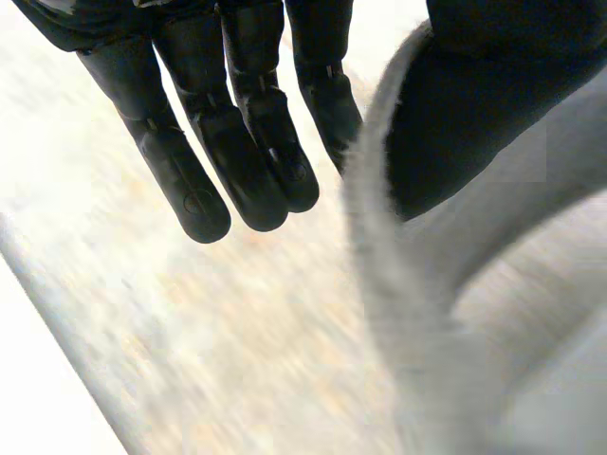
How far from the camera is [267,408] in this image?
511 mm

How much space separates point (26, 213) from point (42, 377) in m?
0.26

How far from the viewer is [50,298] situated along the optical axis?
54.8 cm

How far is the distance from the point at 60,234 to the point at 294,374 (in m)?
0.42

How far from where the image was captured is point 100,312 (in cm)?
54.4

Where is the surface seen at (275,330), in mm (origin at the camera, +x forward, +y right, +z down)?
(532, -41, 142)

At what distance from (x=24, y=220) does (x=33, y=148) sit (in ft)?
0.40

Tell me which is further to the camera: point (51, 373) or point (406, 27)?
point (406, 27)

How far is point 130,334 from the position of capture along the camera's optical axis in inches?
21.13

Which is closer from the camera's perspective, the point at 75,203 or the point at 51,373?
the point at 51,373

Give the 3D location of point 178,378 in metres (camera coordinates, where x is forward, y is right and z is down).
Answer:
(0.522, -0.177, 0.209)

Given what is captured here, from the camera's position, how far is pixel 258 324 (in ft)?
1.75

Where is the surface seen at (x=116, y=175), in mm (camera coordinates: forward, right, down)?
(588, -299, -87)

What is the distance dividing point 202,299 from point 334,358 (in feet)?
0.68

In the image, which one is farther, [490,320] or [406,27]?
[406,27]

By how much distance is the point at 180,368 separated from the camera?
52.5cm

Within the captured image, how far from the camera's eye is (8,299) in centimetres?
50.5

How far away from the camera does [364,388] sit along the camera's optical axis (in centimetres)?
51.2

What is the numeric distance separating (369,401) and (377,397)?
0.042ft

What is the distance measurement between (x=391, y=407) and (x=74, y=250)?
1.701ft

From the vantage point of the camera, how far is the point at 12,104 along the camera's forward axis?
61.9 cm
